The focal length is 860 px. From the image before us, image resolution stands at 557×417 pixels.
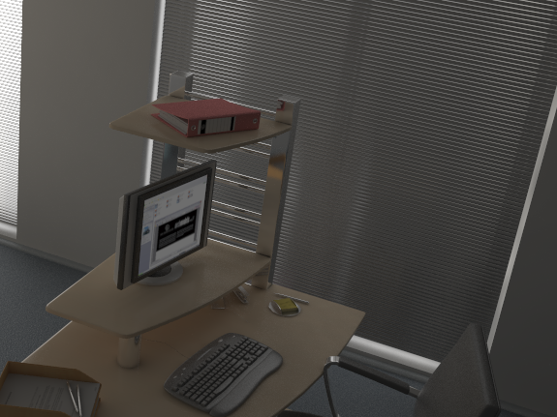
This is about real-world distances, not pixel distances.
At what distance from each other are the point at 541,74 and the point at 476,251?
0.92 m

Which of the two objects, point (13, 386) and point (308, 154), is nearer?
point (13, 386)

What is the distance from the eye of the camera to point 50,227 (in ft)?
16.5

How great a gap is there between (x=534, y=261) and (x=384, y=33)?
128 cm

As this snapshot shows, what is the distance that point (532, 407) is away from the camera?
4.37 meters

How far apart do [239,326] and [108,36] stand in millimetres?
1917

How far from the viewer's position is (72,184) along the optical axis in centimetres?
488

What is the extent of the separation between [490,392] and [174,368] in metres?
1.08

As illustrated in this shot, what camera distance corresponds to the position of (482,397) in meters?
2.62

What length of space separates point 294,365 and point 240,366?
0.21m

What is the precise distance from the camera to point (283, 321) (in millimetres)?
3436

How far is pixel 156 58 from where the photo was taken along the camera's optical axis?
4.50 m

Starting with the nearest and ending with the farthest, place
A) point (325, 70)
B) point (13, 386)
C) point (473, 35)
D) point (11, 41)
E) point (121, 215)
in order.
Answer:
point (13, 386) < point (121, 215) < point (473, 35) < point (325, 70) < point (11, 41)

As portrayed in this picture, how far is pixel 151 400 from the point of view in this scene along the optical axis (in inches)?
113

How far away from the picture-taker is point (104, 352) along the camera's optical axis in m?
3.06

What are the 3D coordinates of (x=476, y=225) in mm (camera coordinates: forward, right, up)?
(4213, 952, -83)

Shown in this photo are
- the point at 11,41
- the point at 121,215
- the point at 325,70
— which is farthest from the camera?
the point at 11,41

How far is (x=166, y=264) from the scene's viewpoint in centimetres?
325

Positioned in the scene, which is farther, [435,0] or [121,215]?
[435,0]

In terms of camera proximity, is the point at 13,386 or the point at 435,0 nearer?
the point at 13,386

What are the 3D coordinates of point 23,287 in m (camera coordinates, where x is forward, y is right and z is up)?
(4.77, -1.43, -0.45)

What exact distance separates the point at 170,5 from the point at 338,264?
5.26 ft

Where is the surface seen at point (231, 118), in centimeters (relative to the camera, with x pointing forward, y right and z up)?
(314, -17, 33)
